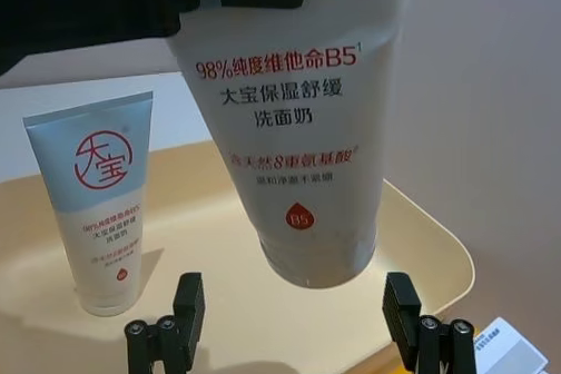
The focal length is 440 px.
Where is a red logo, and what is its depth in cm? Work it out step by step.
Location: (104, 155)
Edge pixels: (103, 130), (103, 188)
Size in pixels = 188 - 130 = 58 px
Real size ≈ 3.7 cm
Distance from the camera = focal length × real size / size in pixels = 440 × 3.7 / 58 = 28.1 cm
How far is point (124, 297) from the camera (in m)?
0.339
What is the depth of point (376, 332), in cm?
37.0
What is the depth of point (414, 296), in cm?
14.9
